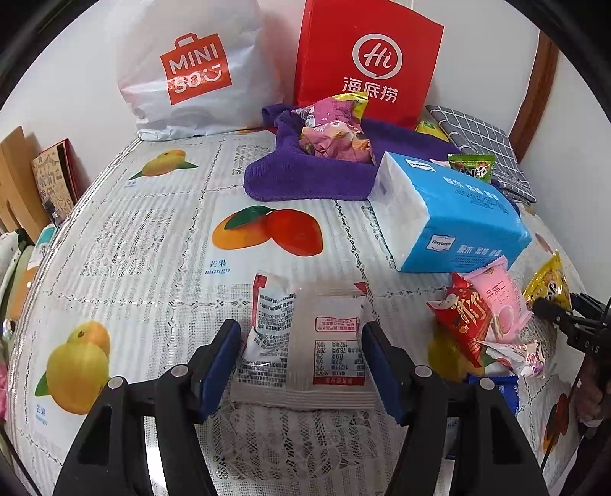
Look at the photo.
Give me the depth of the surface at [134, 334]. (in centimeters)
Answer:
10.8 cm
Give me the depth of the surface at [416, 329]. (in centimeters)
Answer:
13.4 cm
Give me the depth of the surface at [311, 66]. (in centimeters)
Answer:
25.8 cm
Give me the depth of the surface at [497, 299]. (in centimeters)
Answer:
13.7 cm
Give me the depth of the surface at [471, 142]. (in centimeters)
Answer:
36.0 cm
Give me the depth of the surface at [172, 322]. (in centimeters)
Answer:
11.8 cm
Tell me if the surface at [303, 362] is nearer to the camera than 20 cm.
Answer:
Yes
